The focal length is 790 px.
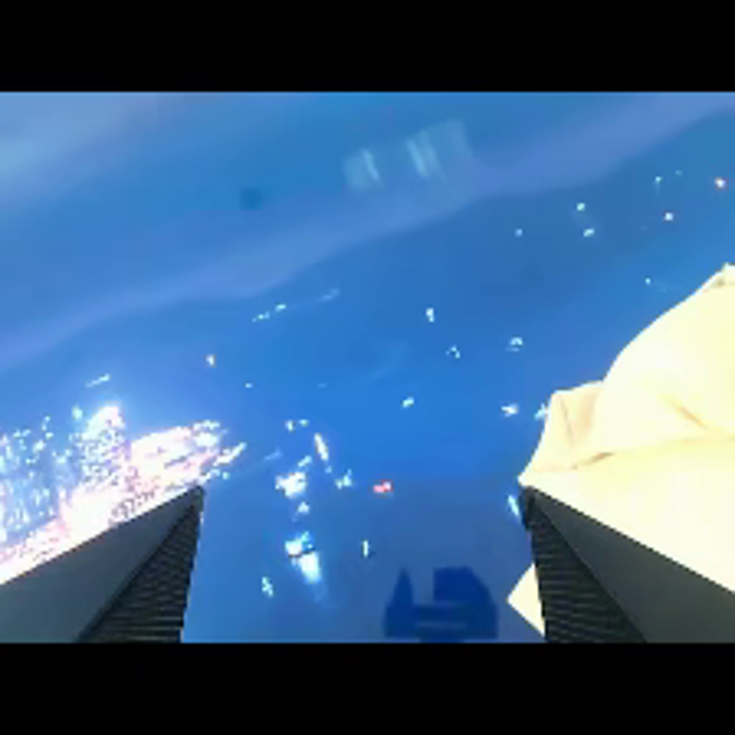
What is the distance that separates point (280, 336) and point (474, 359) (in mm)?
140

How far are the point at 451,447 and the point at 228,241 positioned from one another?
230mm

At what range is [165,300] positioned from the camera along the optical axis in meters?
0.595

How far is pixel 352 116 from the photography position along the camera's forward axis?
0.614m

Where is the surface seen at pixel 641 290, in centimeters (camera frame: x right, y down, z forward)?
(20.6, -6.3, 54.4)

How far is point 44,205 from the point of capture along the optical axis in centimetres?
63.6

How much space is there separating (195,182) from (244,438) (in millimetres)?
210

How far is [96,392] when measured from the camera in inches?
23.06

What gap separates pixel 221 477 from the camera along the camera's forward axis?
21.98 inches

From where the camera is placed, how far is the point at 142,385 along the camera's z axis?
0.581m

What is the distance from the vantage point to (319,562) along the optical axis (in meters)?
0.535

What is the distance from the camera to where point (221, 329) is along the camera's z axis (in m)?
0.583

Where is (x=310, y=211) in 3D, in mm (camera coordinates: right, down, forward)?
(-25, -128, 597)

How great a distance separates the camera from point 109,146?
0.642 metres

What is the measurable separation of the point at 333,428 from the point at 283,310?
0.313ft

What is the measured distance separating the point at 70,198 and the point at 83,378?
15.4cm

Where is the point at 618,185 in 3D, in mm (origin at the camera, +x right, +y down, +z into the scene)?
(197, -141, 565)

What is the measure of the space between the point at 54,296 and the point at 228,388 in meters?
0.162
